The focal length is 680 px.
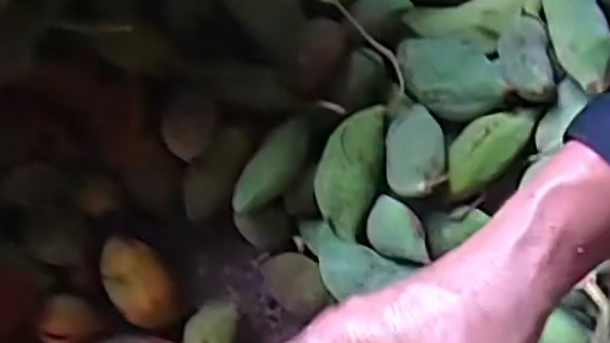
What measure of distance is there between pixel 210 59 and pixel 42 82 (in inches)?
4.12

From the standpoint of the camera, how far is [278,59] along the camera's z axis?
43.3 cm

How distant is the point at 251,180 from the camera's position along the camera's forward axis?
40.7cm

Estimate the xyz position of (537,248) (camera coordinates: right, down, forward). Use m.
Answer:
(0.084, 0.028, 0.253)

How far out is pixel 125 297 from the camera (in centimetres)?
41.1

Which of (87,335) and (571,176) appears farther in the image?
(87,335)

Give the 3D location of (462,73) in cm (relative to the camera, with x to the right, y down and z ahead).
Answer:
(9.4, -5.9, 41.1)

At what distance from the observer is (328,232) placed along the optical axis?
1.315 feet

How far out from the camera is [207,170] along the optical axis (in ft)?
1.387

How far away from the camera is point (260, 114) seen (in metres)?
0.439

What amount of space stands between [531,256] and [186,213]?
0.771ft

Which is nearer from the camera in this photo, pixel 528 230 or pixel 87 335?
pixel 528 230

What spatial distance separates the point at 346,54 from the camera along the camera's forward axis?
1.395ft

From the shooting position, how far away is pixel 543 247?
0.253 meters

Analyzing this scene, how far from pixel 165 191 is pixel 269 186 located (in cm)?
6.6

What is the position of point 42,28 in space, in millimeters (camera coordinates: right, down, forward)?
(-154, -84, 391)

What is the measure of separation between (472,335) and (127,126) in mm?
263

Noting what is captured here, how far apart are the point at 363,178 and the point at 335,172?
0.017 meters

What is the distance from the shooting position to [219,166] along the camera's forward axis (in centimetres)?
42.5

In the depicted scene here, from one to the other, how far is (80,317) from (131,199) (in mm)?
77
